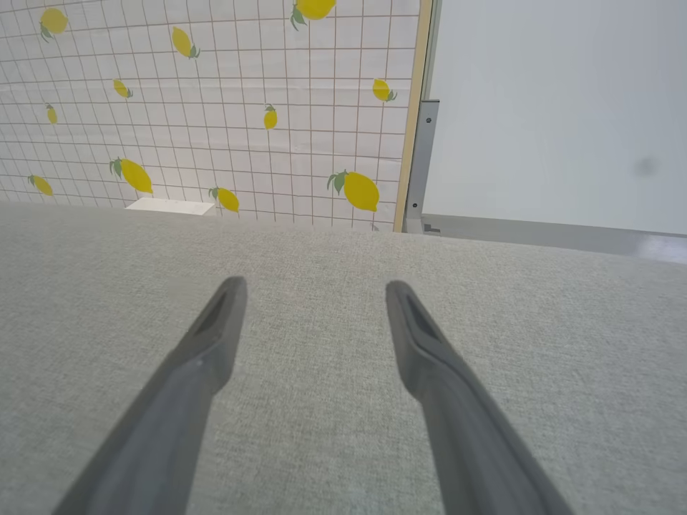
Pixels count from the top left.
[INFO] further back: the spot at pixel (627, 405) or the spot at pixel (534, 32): spot at pixel (534, 32)
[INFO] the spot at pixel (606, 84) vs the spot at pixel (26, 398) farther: spot at pixel (606, 84)
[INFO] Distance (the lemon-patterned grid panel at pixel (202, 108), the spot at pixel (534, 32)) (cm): 73
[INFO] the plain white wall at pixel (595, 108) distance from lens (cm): 83
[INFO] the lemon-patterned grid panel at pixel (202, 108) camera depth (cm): 76
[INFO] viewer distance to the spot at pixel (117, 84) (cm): 75
